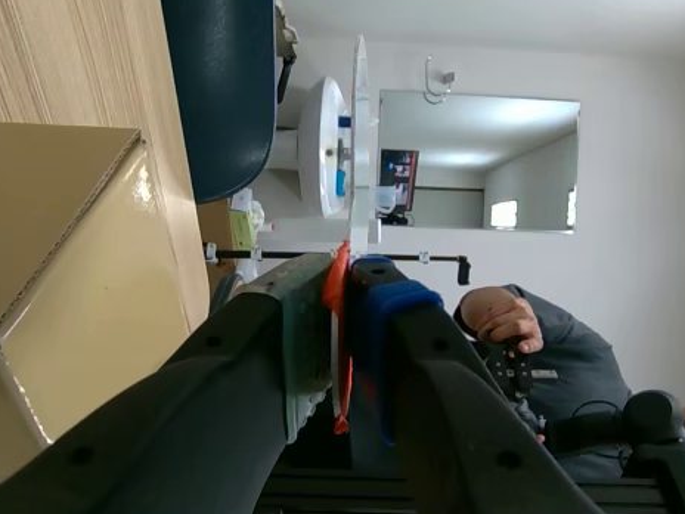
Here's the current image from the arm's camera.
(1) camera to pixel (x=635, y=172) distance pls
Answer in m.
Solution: Approximately 2.50 m.
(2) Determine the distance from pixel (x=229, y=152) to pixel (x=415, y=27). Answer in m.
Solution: Approximately 2.07 m.
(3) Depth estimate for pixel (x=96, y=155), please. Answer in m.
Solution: Approximately 0.19 m.
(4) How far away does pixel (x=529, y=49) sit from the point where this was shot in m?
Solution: Approximately 2.53 m.
